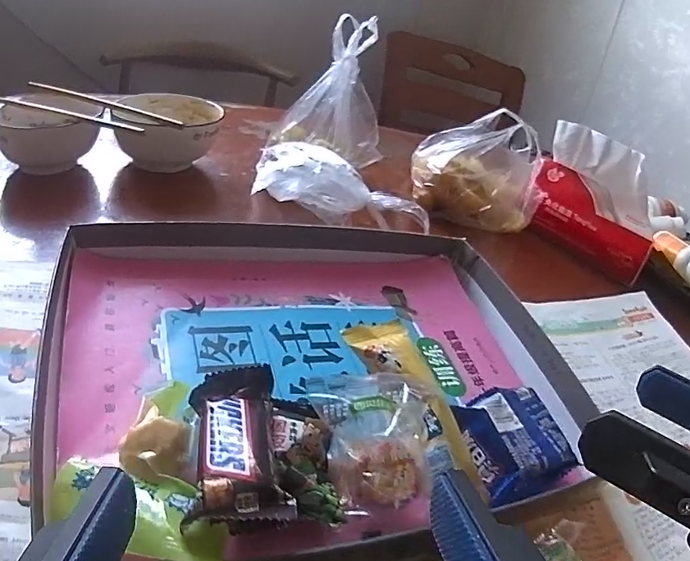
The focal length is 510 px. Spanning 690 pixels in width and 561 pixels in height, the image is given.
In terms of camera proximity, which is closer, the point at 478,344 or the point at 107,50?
the point at 478,344

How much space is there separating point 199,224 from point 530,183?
0.379 meters

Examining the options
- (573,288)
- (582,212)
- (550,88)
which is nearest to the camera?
(573,288)

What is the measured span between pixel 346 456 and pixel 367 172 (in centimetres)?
44.7

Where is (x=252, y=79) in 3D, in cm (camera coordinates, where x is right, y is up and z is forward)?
(-22.9, 53.0, 124.2)

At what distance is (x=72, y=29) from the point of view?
1030 millimetres

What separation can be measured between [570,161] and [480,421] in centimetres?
43.8

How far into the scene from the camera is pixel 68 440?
199 mm

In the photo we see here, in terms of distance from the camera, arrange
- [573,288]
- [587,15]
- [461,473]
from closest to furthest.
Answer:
[461,473], [573,288], [587,15]

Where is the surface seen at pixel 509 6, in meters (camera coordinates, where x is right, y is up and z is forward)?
(0.499, 0.817, 1.294)

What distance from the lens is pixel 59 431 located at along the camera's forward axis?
0.201 metres

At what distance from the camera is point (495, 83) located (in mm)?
1272

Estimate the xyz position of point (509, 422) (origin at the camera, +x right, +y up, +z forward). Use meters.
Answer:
(0.091, -0.074, 0.257)

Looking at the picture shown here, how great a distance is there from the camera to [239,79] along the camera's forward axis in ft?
4.052

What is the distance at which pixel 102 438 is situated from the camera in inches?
8.20

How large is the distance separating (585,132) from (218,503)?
589 millimetres

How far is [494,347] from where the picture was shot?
34.9cm

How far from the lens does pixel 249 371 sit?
0.217 m

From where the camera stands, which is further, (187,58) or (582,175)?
(187,58)

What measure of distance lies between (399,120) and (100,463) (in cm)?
118.2

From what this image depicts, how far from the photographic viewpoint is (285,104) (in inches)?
50.99

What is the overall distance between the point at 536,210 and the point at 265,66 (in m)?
0.884
